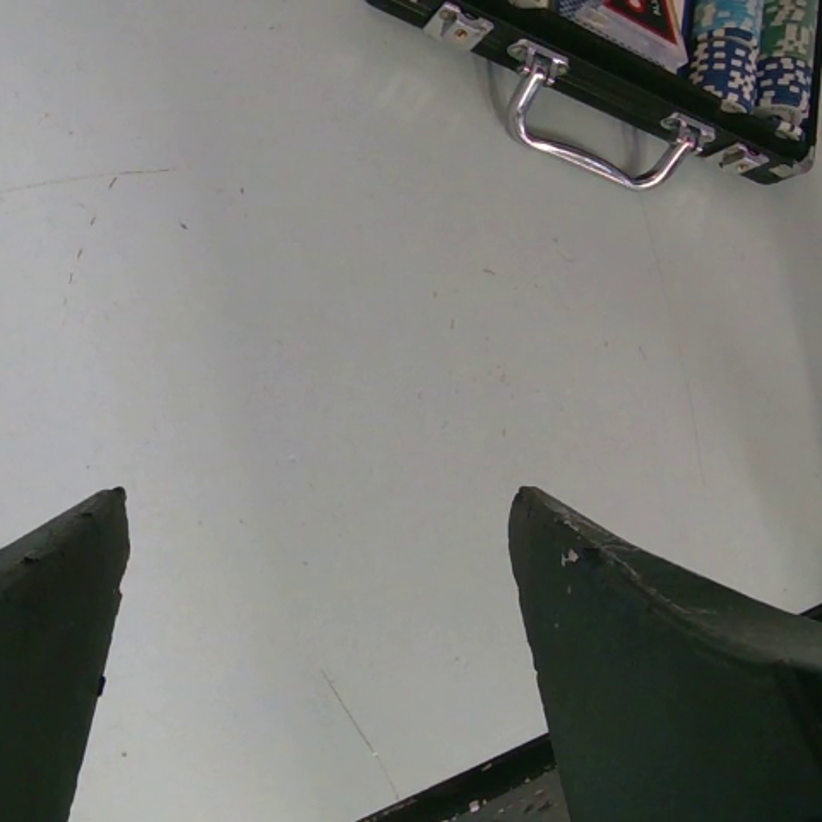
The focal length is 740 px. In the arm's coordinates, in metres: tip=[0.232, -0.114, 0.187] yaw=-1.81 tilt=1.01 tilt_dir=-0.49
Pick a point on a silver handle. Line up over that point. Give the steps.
Silver handle: at (543, 64)
Going straight down, the gripper lands at: (166, 494)
Offset right in the image ≈ 0.180 m
Offset up in the image ≈ 0.215 m
Image right, in the arm's axes = (cos(yaw), sin(yaw)) = (cos(-1.81), sin(-1.81)) = (-0.237, -0.972)
Image up, in the arm's axes = (-sin(yaw), cos(yaw)) = (0.972, -0.237)
Move = offset right * image right + offset up * image up = 0.180 * (-0.237, -0.972) + 0.215 * (0.972, -0.237) = (0.166, -0.226) m
New position = tip + move = (0.232, -0.114) + (0.166, -0.226) = (0.398, -0.340) m
Distance to move = sqrt(0.166^2 + (-0.226)^2) = 0.280 m
Lined up before the move (within 0.02 m)? 0.280 >= 0.02, so no
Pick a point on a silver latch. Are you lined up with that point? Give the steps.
Silver latch: at (456, 35)
Going straight down, the gripper lands at: (166, 494)
Offset right in the image ≈ 0.136 m
Offset up in the image ≈ 0.227 m
Image right, in the arm's axes = (cos(yaw), sin(yaw)) = (cos(-1.81), sin(-1.81)) = (-0.237, -0.972)
Image up, in the arm's axes = (-sin(yaw), cos(yaw)) = (0.972, -0.237)
Move = offset right * image right + offset up * image up = 0.136 * (-0.237, -0.972) + 0.227 * (0.972, -0.237) = (0.188, -0.186) m
New position = tip + move = (0.232, -0.114) + (0.188, -0.186) = (0.420, -0.300) m
Distance to move = sqrt(0.188^2 + (-0.186)^2) = 0.264 m
Lined up (within 0.02 m)? 0.264 >= 0.02, so no
